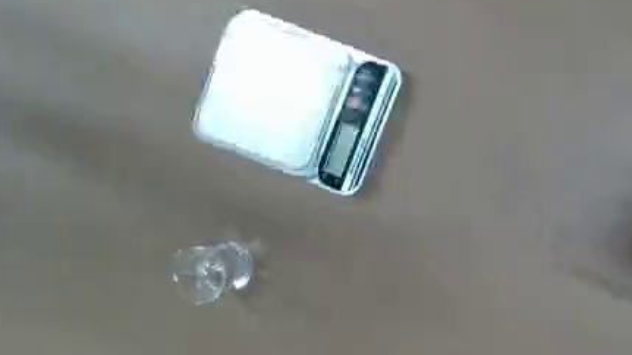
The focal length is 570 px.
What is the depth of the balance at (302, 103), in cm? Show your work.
True size ≈ 19.9 cm
Edge pixels: (211, 68), (380, 134)
Size in pixels = √((380 − 211)² + (134 − 68)²) = 181 px
Depth = focal length × true size ÷ size in pixels = 570 × 19.9 ÷ 181 = 62.7 cm
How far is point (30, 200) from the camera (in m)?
0.703
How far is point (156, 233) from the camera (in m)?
0.667
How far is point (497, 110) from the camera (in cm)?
59.1
